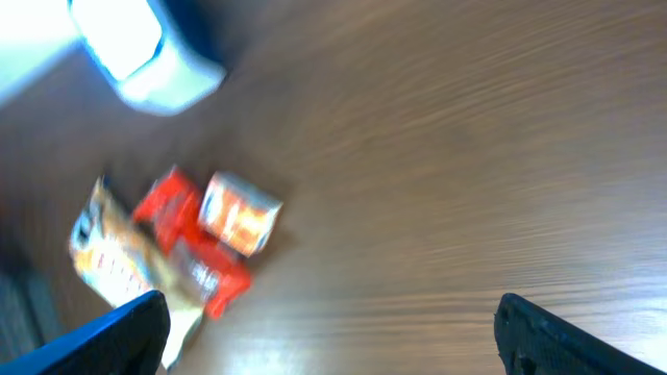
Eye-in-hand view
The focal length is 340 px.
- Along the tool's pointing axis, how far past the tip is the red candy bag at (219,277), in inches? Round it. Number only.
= 8
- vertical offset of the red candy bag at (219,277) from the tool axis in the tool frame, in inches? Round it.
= down by 6
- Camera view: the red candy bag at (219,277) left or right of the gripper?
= left
